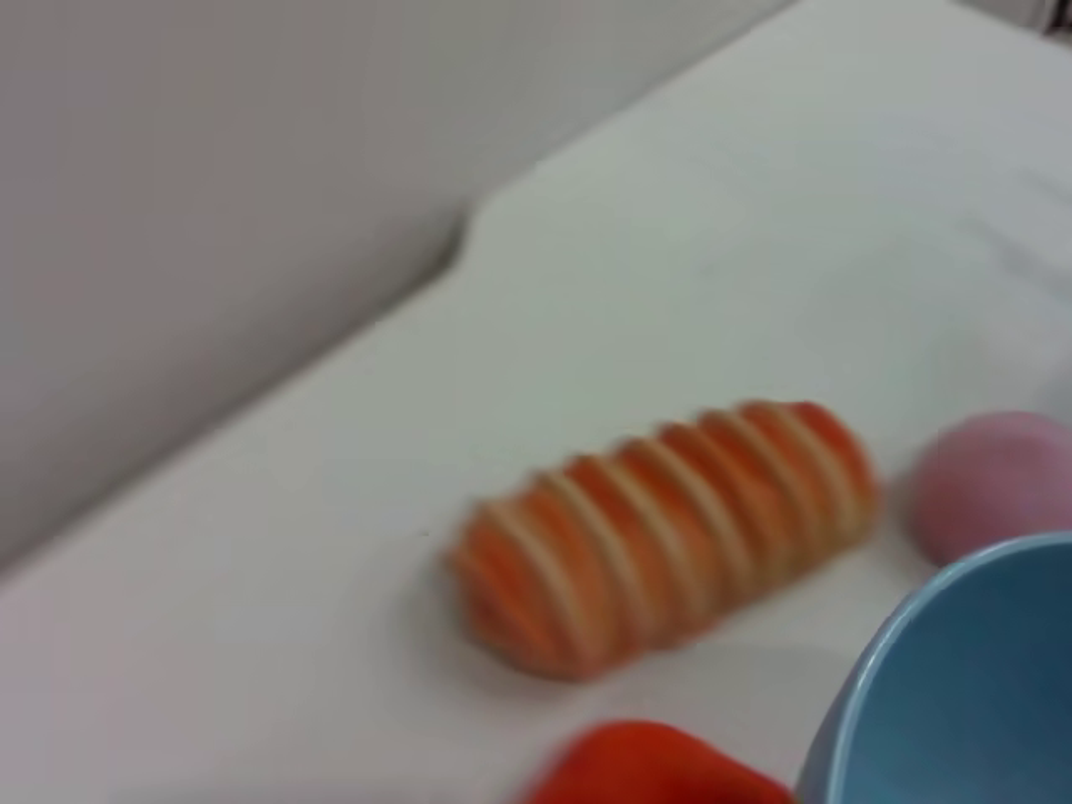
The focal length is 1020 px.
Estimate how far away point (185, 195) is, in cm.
32.9
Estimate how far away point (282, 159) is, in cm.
35.4
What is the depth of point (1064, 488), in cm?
32.6
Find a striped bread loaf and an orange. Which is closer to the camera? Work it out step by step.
Striped bread loaf: pixel (664, 533), depth ≈ 30.0 cm
Orange: pixel (652, 766), depth ≈ 23.4 cm
Depths: 23.4 < 30.0
Answer: orange
